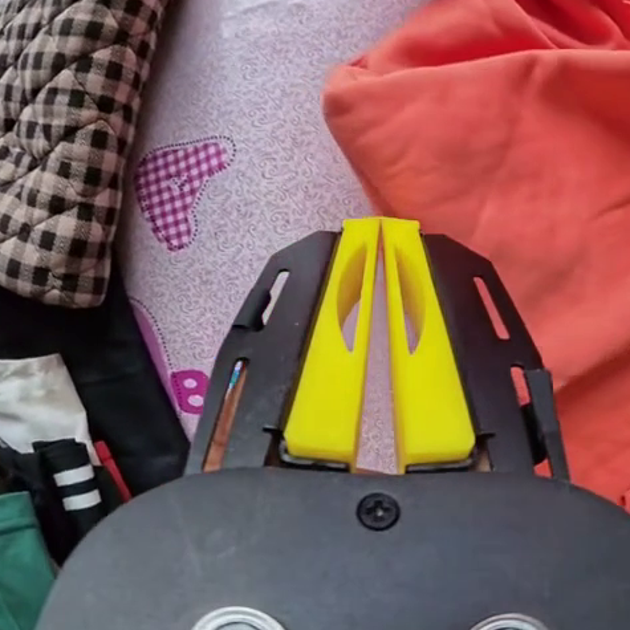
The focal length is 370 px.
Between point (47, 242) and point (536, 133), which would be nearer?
point (536, 133)

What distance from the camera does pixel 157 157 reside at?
26.3cm

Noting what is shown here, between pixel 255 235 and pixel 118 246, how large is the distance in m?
0.130

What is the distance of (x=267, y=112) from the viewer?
0.229 m

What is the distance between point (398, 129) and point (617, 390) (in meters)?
0.236

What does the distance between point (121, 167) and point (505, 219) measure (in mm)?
259

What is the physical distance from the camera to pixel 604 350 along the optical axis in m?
0.193

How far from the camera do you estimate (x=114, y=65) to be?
7.62 inches

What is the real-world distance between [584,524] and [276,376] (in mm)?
64

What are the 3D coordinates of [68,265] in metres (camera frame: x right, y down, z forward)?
(-0.166, -0.024, 0.222)

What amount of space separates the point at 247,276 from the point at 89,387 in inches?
6.64

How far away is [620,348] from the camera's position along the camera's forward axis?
7.59 inches

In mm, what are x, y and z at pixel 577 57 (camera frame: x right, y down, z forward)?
(148, -140, 141)

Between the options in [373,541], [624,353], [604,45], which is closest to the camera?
[373,541]

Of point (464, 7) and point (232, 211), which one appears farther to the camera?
point (232, 211)

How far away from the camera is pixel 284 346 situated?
8.5 centimetres

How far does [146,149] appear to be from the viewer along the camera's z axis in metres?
0.264

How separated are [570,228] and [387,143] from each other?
12.0cm

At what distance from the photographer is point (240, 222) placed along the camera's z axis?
0.248 m

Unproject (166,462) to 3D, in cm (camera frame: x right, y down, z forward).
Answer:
(-12.2, 12.4, 29.0)

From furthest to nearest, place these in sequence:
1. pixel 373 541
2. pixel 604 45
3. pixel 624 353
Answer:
pixel 624 353 > pixel 604 45 > pixel 373 541

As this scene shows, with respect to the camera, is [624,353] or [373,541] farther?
[624,353]

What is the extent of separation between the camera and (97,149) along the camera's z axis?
0.688 ft
